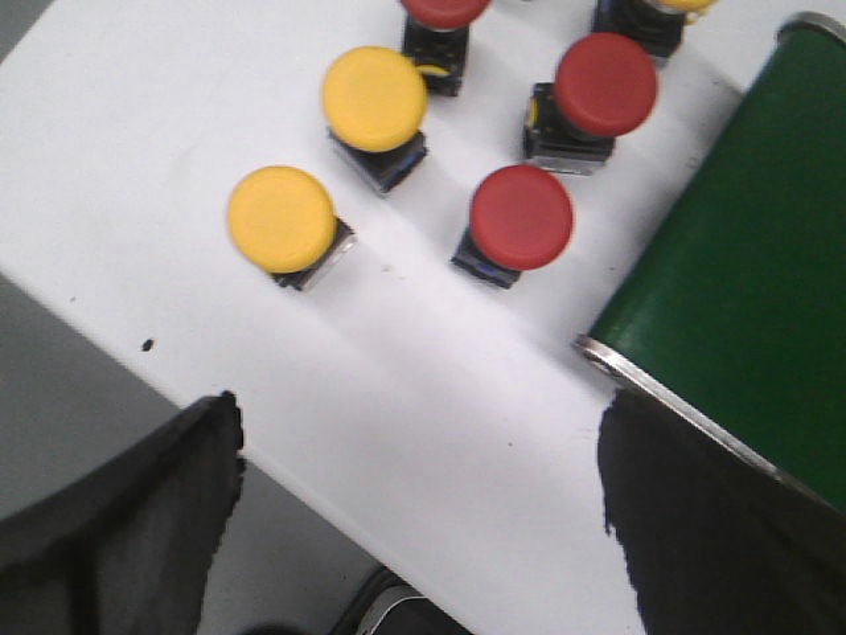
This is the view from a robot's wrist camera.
Quick check: width of the red button at [521, 208]? [cm]
Answer:
3.8 cm.
What's the straight distance from the yellow button at [374, 89] over to the red button at [521, 208]? [cm]
Answer:
6.8 cm.
How wide does the yellow button at [374, 89] measure? [cm]
Answer:
3.7 cm.
How much distance separates the camera from the red button at [521, 208]? [cm]
Answer:
23.2 cm.
